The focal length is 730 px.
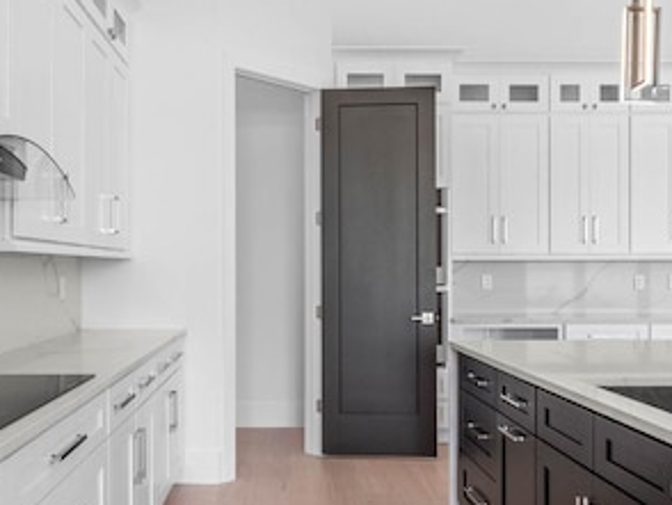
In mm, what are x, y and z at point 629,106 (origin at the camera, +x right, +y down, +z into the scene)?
(2296, -1149, 5885)

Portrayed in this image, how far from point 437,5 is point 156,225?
3276mm

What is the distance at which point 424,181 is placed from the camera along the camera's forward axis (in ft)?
16.1

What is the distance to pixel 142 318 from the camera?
427cm

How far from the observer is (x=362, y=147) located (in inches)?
192

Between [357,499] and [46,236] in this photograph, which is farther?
[357,499]

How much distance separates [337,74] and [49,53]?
291 cm

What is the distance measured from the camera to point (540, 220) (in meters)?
5.87

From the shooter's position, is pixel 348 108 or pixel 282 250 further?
pixel 282 250

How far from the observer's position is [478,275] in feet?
20.0

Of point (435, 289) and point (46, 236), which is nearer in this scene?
point (46, 236)

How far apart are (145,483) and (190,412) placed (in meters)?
1.16

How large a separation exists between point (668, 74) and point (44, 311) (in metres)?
5.02

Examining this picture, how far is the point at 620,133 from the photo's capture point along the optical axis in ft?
19.4

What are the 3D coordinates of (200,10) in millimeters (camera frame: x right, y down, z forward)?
(-822, -1446, 4320)

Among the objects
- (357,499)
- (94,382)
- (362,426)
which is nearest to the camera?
(94,382)

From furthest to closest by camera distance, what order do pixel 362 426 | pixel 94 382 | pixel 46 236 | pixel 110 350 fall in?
pixel 362 426
pixel 110 350
pixel 46 236
pixel 94 382

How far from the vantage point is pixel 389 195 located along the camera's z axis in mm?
4894

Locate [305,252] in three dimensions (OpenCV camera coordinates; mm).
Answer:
(-227, 2, 5074)

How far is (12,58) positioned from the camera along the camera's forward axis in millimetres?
2362

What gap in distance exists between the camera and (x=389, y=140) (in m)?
4.90

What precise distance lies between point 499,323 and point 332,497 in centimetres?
218

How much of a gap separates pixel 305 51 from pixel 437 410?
2.63 metres
